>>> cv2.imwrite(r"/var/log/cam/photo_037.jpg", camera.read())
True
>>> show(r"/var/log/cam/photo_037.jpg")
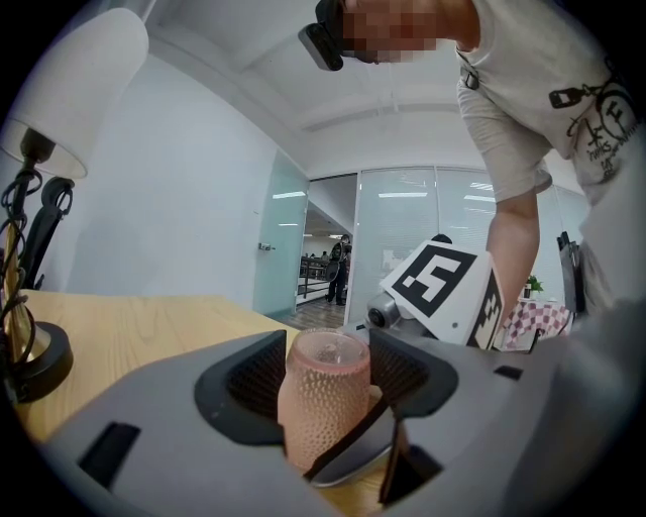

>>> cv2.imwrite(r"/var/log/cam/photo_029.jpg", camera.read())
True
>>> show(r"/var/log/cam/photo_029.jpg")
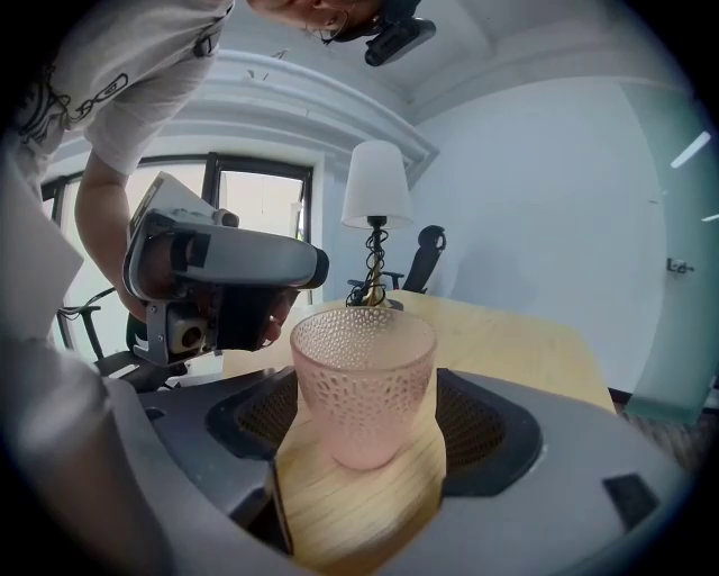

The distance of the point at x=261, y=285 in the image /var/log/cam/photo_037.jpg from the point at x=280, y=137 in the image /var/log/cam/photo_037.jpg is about two hundred twenty-two centimetres.
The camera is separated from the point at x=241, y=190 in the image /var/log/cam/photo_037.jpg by one hundred forty-three centimetres.
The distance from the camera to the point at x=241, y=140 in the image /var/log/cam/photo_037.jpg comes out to one hundred thirty-two centimetres.
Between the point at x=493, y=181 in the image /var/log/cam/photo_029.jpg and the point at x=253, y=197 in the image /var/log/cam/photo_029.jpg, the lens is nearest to the point at x=493, y=181 in the image /var/log/cam/photo_029.jpg.
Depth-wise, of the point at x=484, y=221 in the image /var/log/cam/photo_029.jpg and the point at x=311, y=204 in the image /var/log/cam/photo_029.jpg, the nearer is the point at x=484, y=221 in the image /var/log/cam/photo_029.jpg.
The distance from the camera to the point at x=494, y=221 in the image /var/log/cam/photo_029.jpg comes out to one hundred eight centimetres.
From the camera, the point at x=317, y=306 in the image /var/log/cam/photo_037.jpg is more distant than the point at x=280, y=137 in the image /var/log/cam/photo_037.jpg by seventy-seven centimetres.
